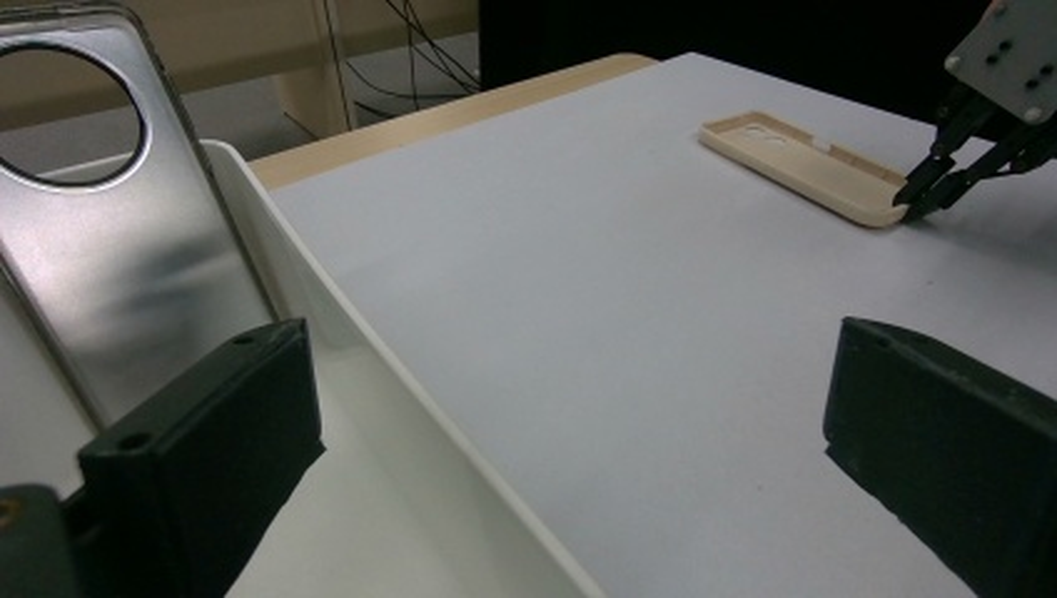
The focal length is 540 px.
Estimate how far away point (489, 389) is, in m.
0.258
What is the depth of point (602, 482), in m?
0.223
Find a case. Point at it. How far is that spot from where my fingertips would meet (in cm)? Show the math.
Where the fingertips would meet: pixel (574, 335), depth ≈ 11.4 cm
Case: pixel (798, 160), depth ≈ 42.7 cm
Forward = object depth − fingertip depth = 42.7 − 11.4 = 31.3 cm
Right of the fingertips ≈ 20.5 cm
Down from the fingertips ≈ -11.8 cm
Straight-line distance = √(forward² + right² + down²) = √(31.3² + 20.5² + (-11.8)²) = 39.2 cm
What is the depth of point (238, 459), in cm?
7.0
